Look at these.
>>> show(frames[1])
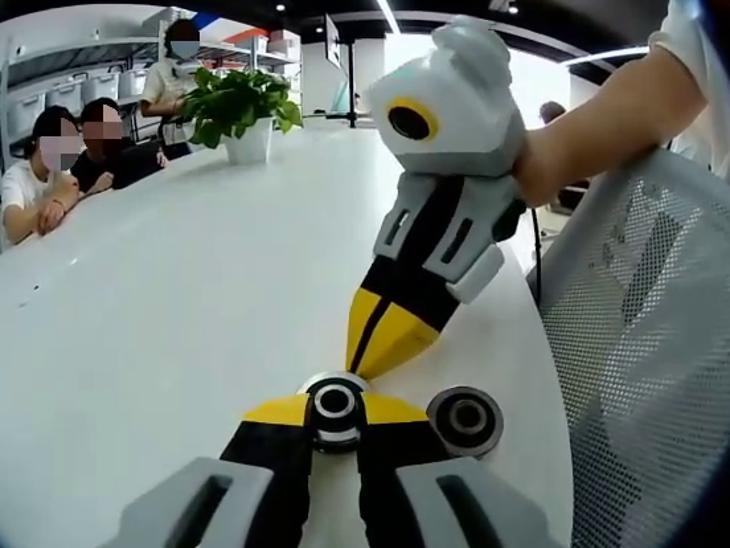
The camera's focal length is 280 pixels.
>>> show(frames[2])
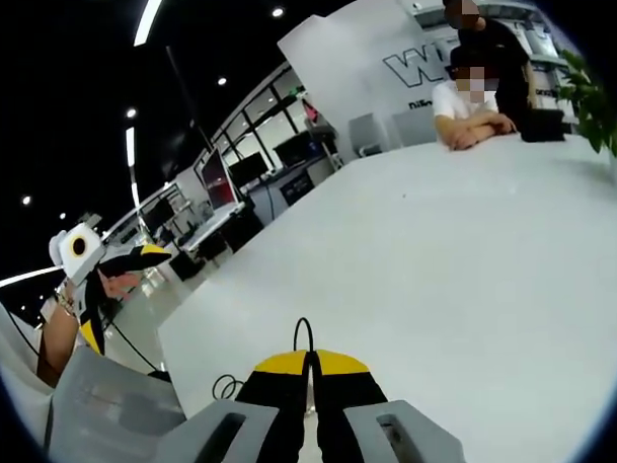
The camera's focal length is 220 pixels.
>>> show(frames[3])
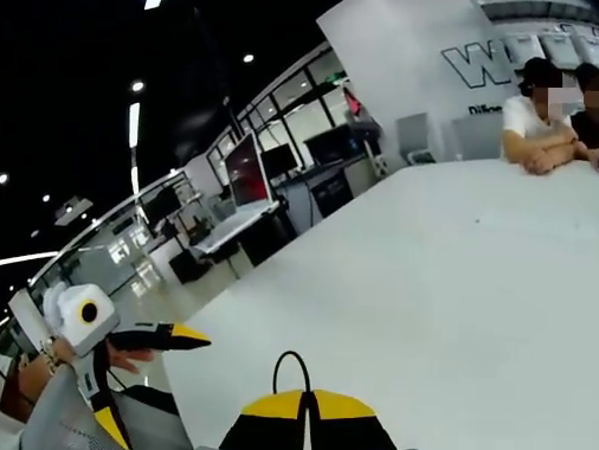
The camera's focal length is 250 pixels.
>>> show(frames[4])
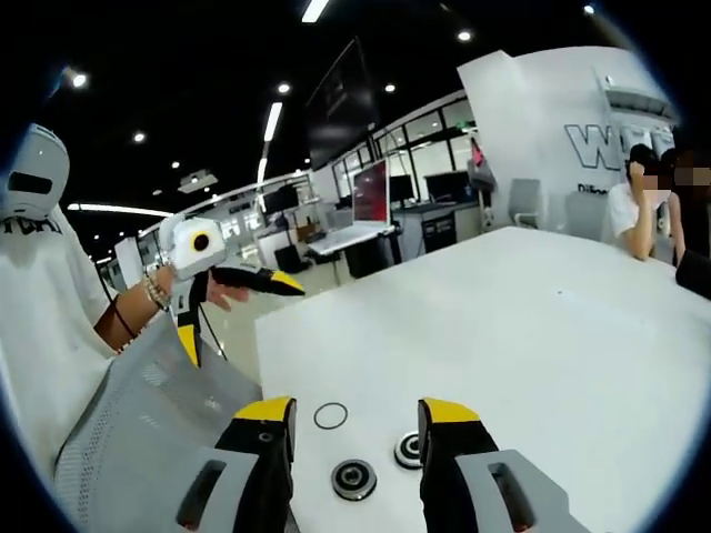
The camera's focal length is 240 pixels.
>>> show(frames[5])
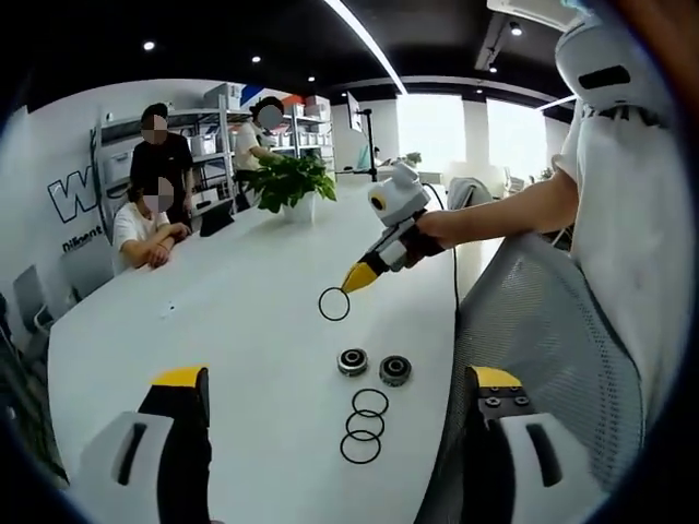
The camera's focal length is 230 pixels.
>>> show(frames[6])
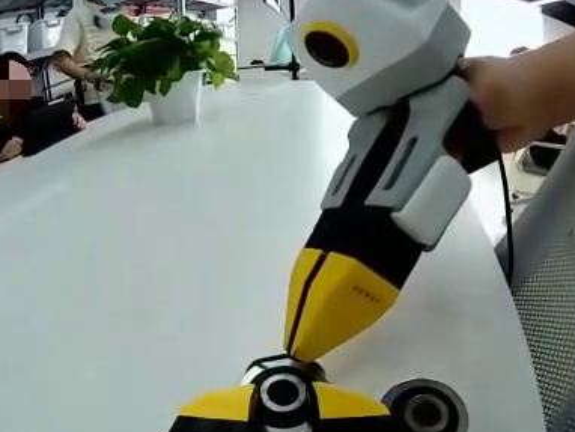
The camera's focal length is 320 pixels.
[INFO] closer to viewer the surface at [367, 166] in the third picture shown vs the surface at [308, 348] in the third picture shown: the surface at [308, 348] in the third picture shown
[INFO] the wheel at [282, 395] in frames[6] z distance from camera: 11.7 cm
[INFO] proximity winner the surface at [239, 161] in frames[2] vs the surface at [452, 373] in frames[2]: the surface at [452, 373] in frames[2]
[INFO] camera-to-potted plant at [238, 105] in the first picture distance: 57.3 cm
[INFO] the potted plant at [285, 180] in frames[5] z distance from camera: 83.8 cm
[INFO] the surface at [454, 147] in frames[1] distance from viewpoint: 12.1 cm
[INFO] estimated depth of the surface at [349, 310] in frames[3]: 33.5 cm
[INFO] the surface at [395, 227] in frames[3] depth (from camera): 52.4 cm
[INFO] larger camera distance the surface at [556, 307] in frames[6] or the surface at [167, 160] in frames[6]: the surface at [167, 160] in frames[6]
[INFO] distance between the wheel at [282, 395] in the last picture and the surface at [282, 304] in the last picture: 7.5 cm
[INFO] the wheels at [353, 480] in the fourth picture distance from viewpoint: 15.9 cm
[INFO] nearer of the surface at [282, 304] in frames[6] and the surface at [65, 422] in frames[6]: the surface at [65, 422] in frames[6]
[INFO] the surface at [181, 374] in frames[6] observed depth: 14.3 cm
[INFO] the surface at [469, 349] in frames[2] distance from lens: 12.9 cm
